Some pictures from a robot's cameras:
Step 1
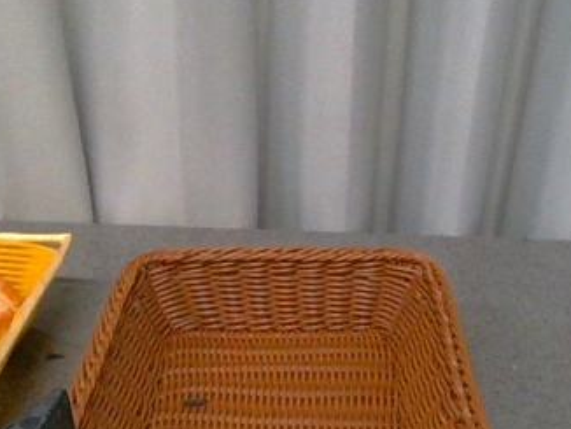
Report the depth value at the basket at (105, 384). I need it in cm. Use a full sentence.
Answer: The distance between the camera and the basket at (105, 384) comes out to 43.2 centimeters.
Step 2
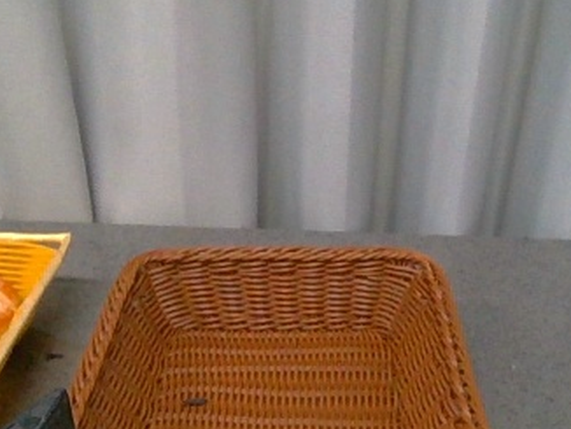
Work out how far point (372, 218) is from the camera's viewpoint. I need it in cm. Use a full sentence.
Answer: From the lens, point (372, 218) is about 74.5 centimeters away.
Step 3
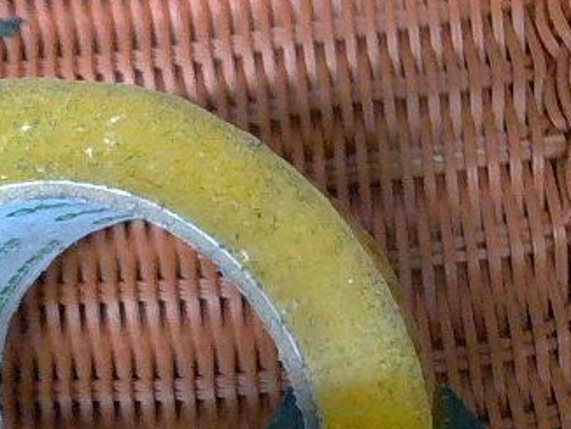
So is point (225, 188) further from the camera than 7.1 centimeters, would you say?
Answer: Yes
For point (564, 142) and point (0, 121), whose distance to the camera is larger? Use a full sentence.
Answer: Of point (564, 142) and point (0, 121), the more remote from the camera is point (564, 142).
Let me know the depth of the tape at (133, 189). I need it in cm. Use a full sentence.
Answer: The tape at (133, 189) has a depth from the camera of 9.5 centimeters.
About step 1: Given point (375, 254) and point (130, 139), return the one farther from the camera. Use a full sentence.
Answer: Depth comparison of point (375, 254) and point (130, 139): the farther is point (130, 139).
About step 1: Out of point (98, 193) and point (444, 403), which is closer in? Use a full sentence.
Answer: In the comparison between point (98, 193) and point (444, 403), the closer to the camera is point (444, 403).
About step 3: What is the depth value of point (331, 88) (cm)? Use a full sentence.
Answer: The z-distance from the camera to point (331, 88) is 17.3 centimeters.
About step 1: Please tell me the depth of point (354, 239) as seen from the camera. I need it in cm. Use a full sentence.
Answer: By my estimate, point (354, 239) is 72.3 centimeters from the camera.
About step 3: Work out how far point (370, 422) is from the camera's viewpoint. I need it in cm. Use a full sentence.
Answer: The z-distance from the camera to point (370, 422) is 8.9 centimeters.
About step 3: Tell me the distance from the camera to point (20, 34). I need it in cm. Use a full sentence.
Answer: The range from the camera to point (20, 34) is 18.8 centimeters.
